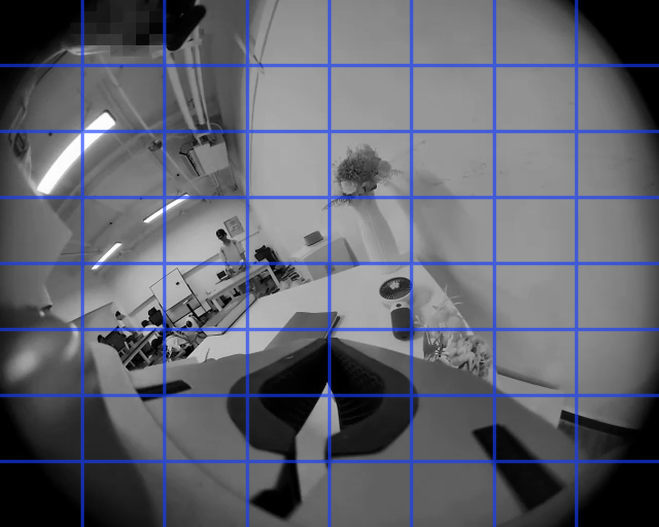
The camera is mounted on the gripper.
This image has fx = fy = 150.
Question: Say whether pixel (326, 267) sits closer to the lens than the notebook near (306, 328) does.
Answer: nope

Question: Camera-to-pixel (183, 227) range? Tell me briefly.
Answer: 3715 mm or so.

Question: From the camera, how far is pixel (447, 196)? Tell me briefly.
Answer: I'd estimate 353 mm.

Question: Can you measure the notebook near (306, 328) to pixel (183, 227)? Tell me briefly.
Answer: I'd say 5577 mm.

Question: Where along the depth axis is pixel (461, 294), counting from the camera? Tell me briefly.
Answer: It's roughly 441 mm from the lens.

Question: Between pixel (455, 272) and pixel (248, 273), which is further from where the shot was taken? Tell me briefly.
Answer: Pixel (248, 273) is farther.

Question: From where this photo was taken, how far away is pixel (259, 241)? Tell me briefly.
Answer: 4781 mm.

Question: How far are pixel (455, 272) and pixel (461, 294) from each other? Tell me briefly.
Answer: The distance is about 94 mm.

